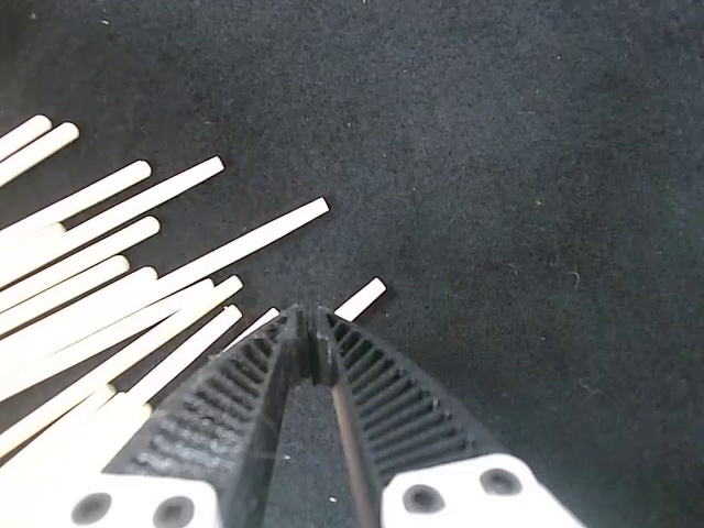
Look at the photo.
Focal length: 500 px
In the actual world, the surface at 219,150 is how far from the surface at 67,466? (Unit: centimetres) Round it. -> Going straight from the surface at 219,150 to the surface at 67,466 covers 11 cm.
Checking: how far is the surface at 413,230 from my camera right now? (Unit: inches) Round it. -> The range from the camera to the surface at 413,230 is 6 in.
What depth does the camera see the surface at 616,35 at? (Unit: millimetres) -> Seen from the camera, the surface at 616,35 lies at a depth of 155 mm.
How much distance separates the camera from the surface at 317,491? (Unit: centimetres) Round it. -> The surface at 317,491 appears at a camera distance of 15 cm.
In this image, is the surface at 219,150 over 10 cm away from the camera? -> Yes
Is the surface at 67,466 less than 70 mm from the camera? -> No
